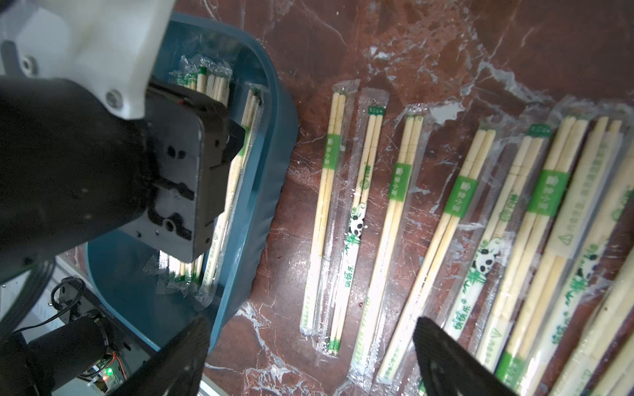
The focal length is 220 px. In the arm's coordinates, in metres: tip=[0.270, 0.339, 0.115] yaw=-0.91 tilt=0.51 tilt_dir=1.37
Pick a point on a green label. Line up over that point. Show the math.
Green label: pixel (465, 184)
Going straight down, the gripper lands at: (352, 253)
Gap right in the picture ≈ 0.079 m
Gap up in the picture ≈ 0.055 m
Picture right, in the arm's axes = (cos(yaw), sin(yaw)) = (cos(-0.91), sin(-0.91)) = (0.614, -0.790)
Picture up, in the arm's axes = (-sin(yaw), cos(yaw)) = (0.790, 0.614)
Move = gap right × picture right + gap up × picture up = 0.079 × (0.614, -0.790) + 0.055 × (0.790, 0.614) = (0.092, -0.029) m
New position = tip + move = (0.270, 0.339) + (0.092, -0.029) = (0.362, 0.310) m
Length of the move = √(0.092² + (-0.029)²) = 0.096 m
Lined up before the move (within 0.02 m)? 0.096 ≥ 0.02, so no
